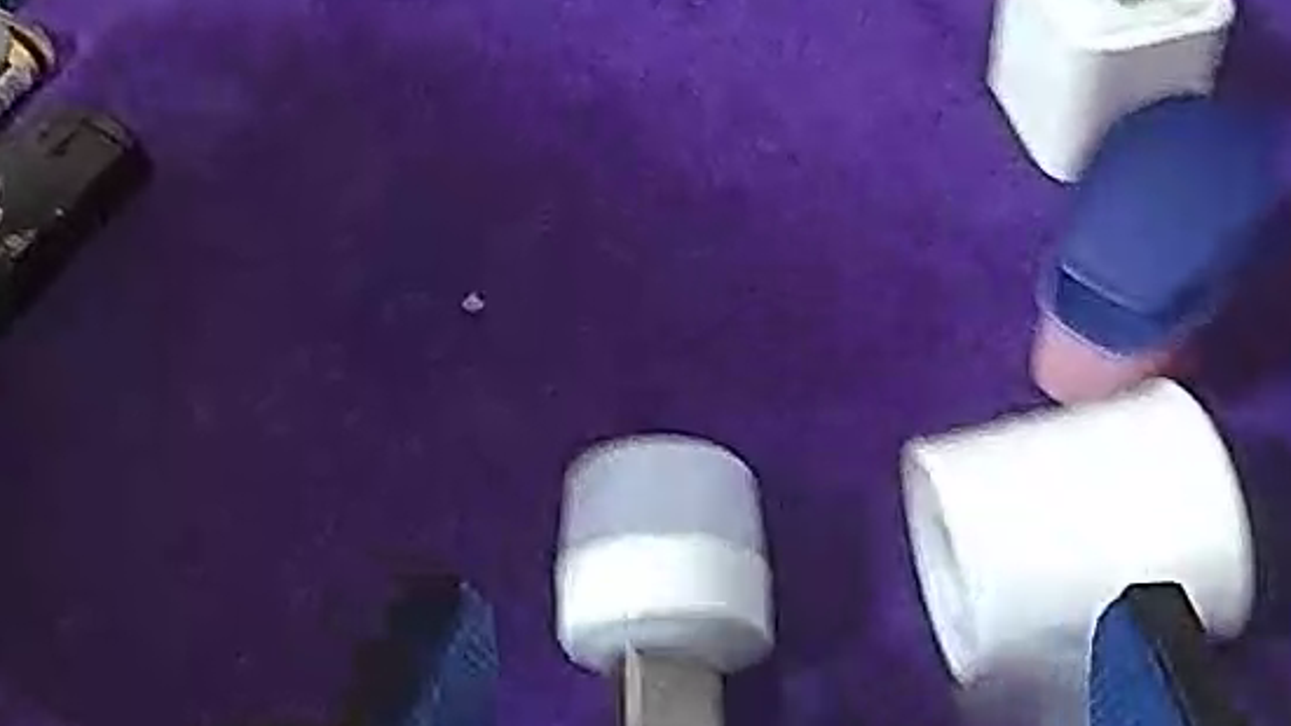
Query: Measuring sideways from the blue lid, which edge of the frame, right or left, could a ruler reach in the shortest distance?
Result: right
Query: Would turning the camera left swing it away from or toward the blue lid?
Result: away from
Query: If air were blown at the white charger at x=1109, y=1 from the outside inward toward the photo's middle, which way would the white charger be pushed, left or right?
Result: left
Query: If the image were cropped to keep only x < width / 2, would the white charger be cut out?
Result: yes
